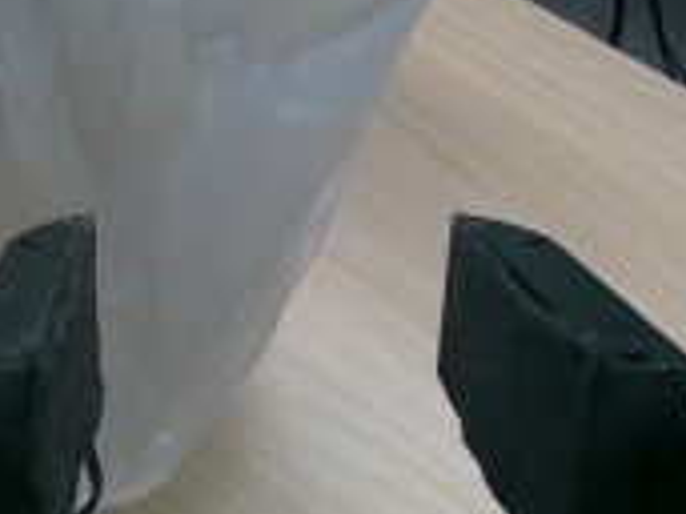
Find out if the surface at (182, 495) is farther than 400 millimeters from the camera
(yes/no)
no
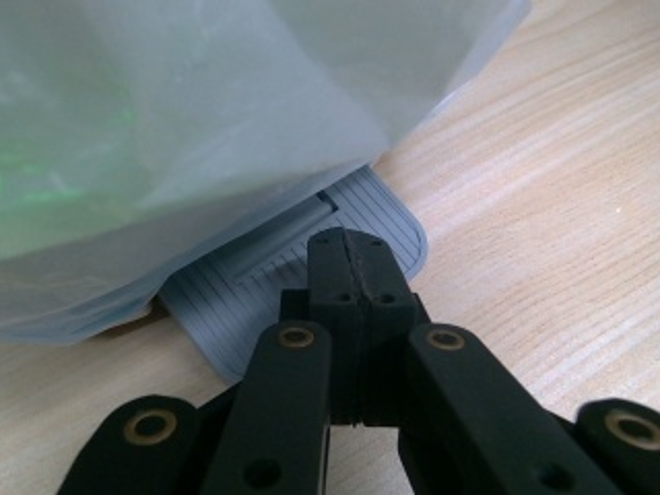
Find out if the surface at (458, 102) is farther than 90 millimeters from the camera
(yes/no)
yes
